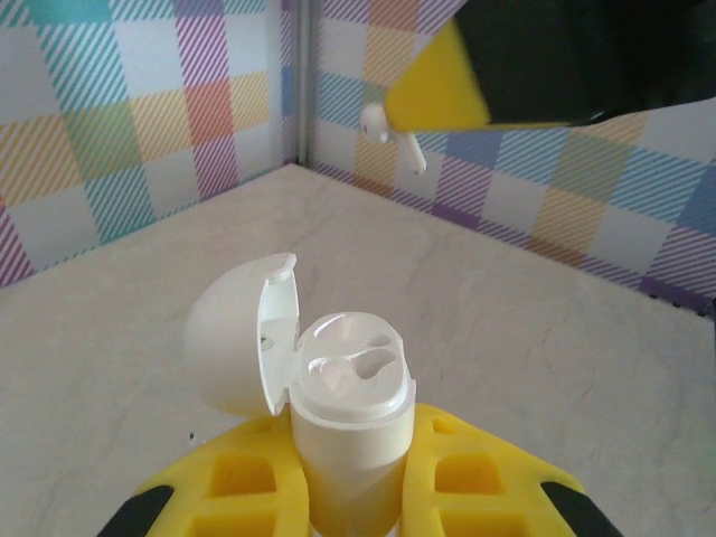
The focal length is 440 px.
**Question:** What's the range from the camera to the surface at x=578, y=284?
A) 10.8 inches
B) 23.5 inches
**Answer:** B)

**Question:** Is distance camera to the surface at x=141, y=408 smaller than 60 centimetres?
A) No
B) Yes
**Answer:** B)

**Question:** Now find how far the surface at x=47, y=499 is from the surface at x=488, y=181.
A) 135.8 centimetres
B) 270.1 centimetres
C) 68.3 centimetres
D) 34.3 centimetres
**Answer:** C)

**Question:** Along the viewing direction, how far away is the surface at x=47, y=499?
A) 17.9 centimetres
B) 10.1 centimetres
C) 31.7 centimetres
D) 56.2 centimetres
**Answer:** C)

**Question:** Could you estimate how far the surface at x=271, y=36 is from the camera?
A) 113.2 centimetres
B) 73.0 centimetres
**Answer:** B)

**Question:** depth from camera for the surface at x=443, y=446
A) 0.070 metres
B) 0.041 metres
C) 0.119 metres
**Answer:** A)

